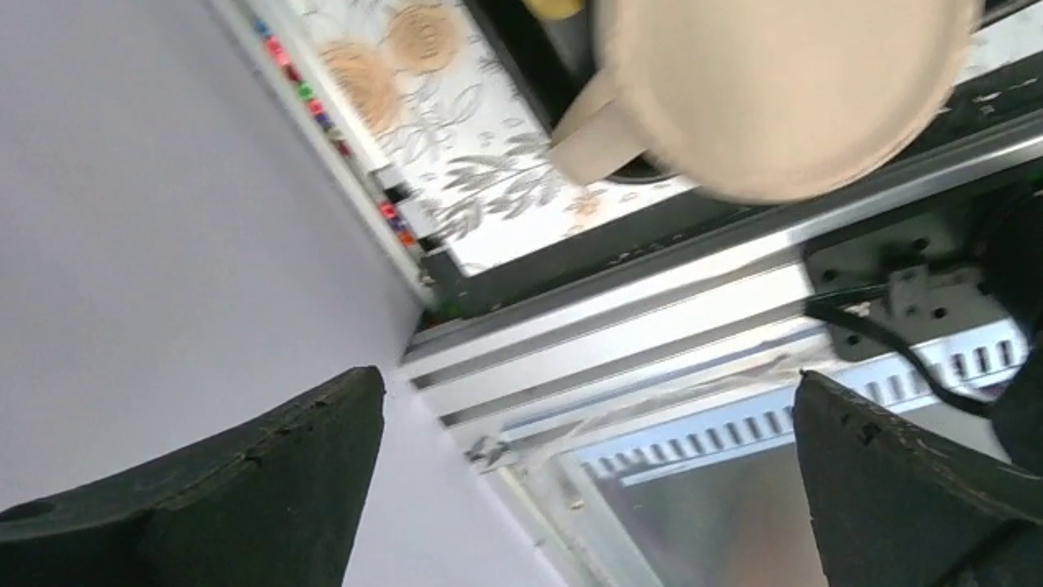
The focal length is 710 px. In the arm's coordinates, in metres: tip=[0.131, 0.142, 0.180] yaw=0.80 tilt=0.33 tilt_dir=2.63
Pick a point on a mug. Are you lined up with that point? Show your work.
Mug: pixel (787, 15)
Going straight down, the gripper lands at: (625, 124)
Error right in the picture: about 0.036 m
Error up in the picture: about 0.069 m
Picture right, in the arm's axes = (cos(yaw), sin(yaw)) = (cos(0.80), sin(0.80)) = (0.697, 0.717)
Picture up, in the arm's axes = (-sin(yaw), cos(yaw)) = (-0.717, 0.697)
Move = error right * picture right + error up * picture up = 0.036 * (0.697, 0.717) + 0.069 * (-0.717, 0.697) = (-0.024, 0.074) m
Target = tip + move = (0.131, 0.142) + (-0.024, 0.074) = (0.107, 0.216) m
Length of the move = sqrt((-0.024)^2 + 0.074^2) = 0.078 m
Lined up (within 0.02 m)? 0.078 >= 0.02, so no
